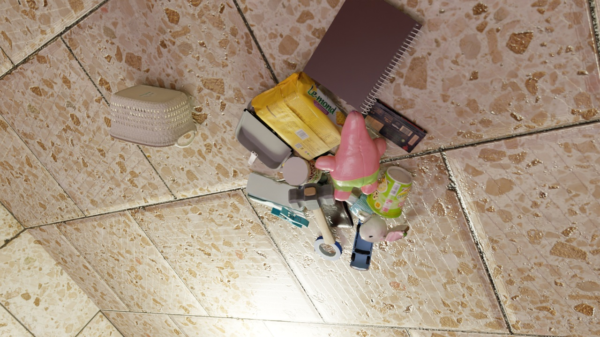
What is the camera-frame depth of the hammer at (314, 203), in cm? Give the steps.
Edge pixels: (325, 184), (326, 244)
True size parallel to the image plane ≈ 17.0 cm
Apparent size = √((326 - 325)² + (244 - 184)²) = 60 px
Focal length ≈ 430 px
Distance from the camera = focal length × true size / apparent size = 430 × 17.0 / 60 = 121.8 cm
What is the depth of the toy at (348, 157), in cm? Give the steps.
Edge pixels: (378, 137), (335, 199)
True size parallel to the image plane ≈ 18.2 cm
Apparent size = √((378 - 335)² + (199 - 137)²) = 75 px
Distance from the camera = focal length × true size / apparent size = 430 × 18.2 / 75 = 104.3 cm
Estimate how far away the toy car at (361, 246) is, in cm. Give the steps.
Edge pixels: (362, 222), (353, 268)
True size parallel to the image plane ≈ 13.4 cm
Apparent size = √((362 - 353)² + (268 - 222)²) = 47 px
Distance from the camera = focal length × true size / apparent size = 430 × 13.4 / 47 = 122.6 cm
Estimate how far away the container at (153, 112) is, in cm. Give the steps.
Edge pixels: (110, 126), (196, 126)
True size parallel to the image plane ≈ 25.4 cm
Apparent size = 196 - 110 = 86 px
Distance from the camera = focal length × true size / apparent size = 430 × 25.4 / 86 = 127.0 cm
